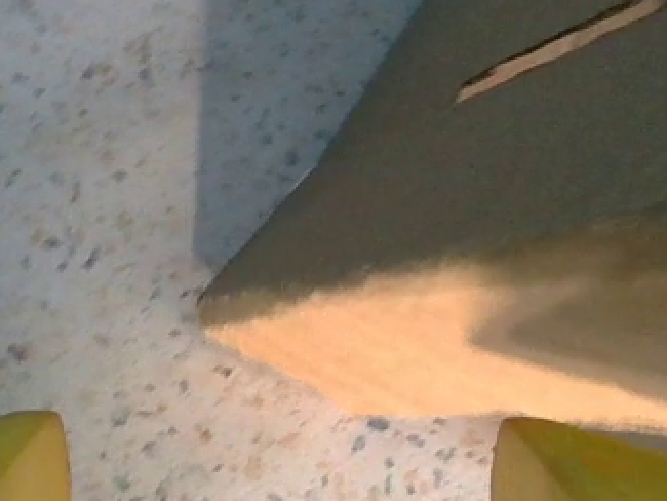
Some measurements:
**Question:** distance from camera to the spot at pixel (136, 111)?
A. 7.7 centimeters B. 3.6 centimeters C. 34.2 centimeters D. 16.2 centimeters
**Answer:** D. 16.2 centimeters

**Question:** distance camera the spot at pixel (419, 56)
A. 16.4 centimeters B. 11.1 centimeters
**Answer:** A. 16.4 centimeters

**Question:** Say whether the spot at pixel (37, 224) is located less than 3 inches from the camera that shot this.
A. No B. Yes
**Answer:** A. No

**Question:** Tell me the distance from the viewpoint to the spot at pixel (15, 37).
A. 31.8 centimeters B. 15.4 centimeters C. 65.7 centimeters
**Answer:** B. 15.4 centimeters

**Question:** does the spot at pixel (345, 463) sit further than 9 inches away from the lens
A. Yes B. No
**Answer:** B. No

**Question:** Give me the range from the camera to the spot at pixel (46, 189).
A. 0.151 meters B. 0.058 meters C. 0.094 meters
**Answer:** A. 0.151 meters

